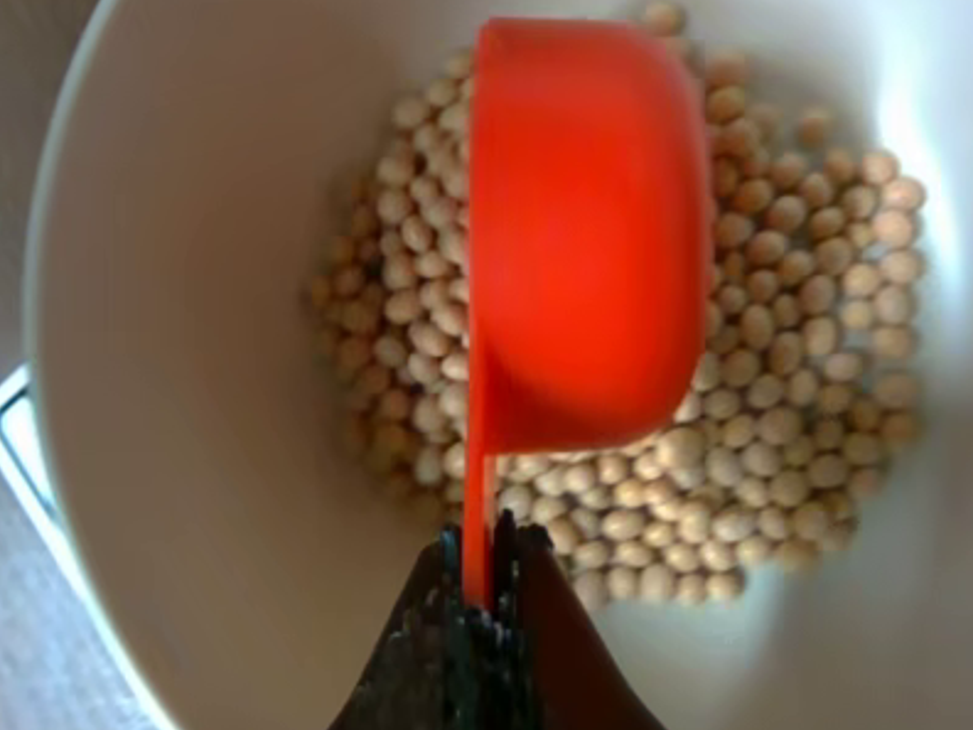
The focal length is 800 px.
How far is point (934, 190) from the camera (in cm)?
14.2
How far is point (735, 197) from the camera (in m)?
0.147
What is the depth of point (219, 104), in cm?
12.1
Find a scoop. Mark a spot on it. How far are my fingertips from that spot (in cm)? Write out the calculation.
Where the fingertips would meet: at (460, 613), depth ≈ 9.5 cm
Scoop: at (586, 138), depth ≈ 9.7 cm
Forward = object depth - fingertip depth = 9.7 - 9.5 = 0.2 cm
Right of the fingertips ≈ 1.5 cm
Down from the fingertips ≈ -5.7 cm
Total distance = √(forward² + right² + down²) = √(0.2² + 1.5² + (-5.7)²) = 5.9 cm
